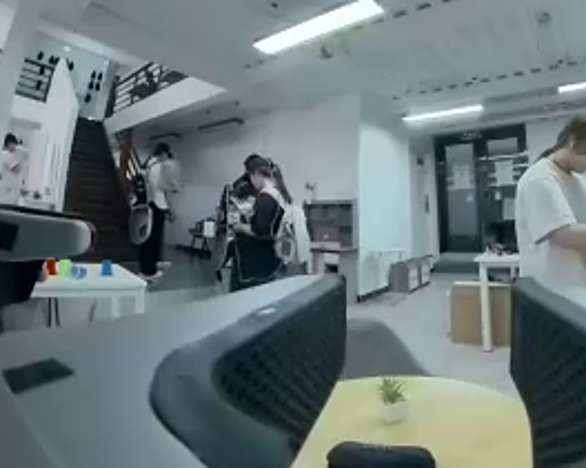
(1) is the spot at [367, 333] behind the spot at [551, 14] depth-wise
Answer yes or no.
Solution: No.
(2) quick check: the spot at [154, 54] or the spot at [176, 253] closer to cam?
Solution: The spot at [154, 54].
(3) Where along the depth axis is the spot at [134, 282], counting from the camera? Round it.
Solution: Around 2.0 metres.
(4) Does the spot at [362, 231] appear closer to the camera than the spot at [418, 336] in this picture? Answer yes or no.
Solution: No.
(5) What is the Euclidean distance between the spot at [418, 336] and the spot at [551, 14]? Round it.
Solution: Around 3.5 metres.
